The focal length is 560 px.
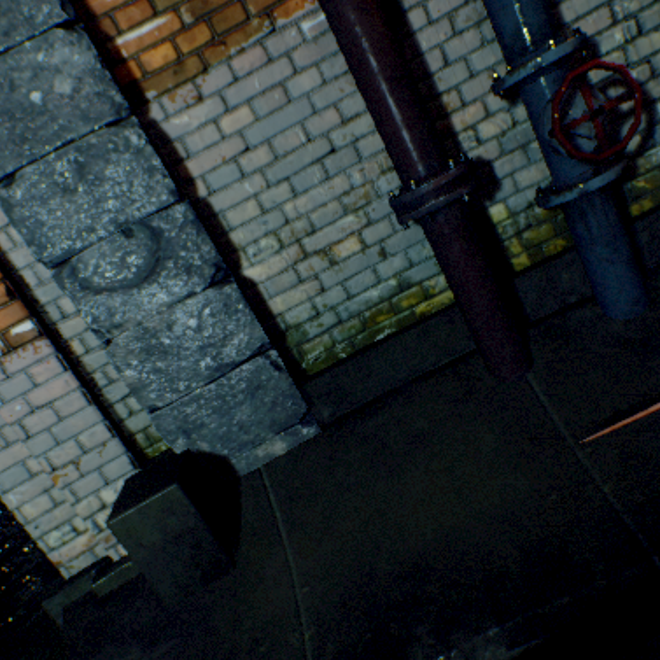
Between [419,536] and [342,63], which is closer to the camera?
[419,536]

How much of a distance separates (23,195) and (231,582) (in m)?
1.84

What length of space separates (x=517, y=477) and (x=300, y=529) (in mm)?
966

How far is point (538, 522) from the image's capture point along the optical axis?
1.86m

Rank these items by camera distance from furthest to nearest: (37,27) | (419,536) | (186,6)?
(186,6)
(37,27)
(419,536)

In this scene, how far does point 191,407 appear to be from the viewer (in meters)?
2.68

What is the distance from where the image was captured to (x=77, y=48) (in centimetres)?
243

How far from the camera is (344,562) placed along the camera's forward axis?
2.16 meters

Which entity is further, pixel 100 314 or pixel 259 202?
pixel 259 202

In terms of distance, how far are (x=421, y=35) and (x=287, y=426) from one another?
1.88 metres

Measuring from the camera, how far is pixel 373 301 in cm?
285

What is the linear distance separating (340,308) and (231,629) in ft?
5.02

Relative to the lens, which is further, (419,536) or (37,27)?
(37,27)

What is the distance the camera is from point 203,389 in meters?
2.68

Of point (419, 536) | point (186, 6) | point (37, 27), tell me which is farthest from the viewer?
point (186, 6)

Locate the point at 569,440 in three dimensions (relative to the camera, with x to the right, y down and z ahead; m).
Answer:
(0.96, 0.44, 2.13)

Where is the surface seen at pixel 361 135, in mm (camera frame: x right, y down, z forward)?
(159, -888, 2687)

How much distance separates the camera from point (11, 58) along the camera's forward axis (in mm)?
2414

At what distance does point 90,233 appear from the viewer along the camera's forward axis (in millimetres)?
2532

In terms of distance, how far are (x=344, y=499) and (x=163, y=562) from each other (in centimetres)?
80

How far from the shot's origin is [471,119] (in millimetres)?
2632

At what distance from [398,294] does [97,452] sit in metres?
1.65

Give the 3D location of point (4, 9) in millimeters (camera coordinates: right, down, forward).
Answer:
(-1245, -1222, 2387)
